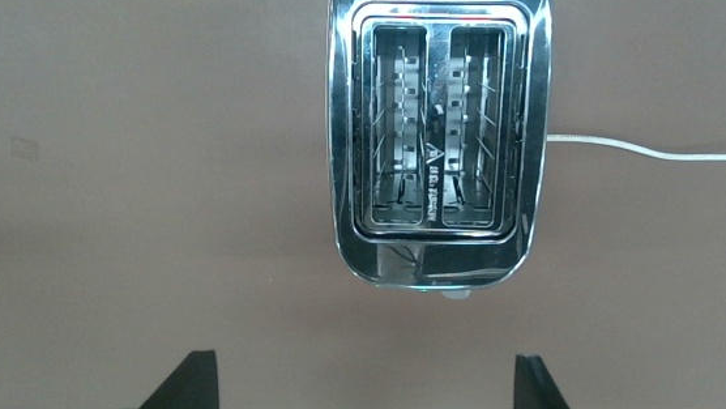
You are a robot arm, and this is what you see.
The side of the gripper that the toaster at pixel (438, 109) is on is the right.
The forward offset of the toaster at pixel (438, 109) from the gripper's fingertips along the gripper's axis is 202 millimetres.
The up/down offset of the toaster at pixel (438, 109) from the tool axis, in the tool frame, is 88 millimetres up.
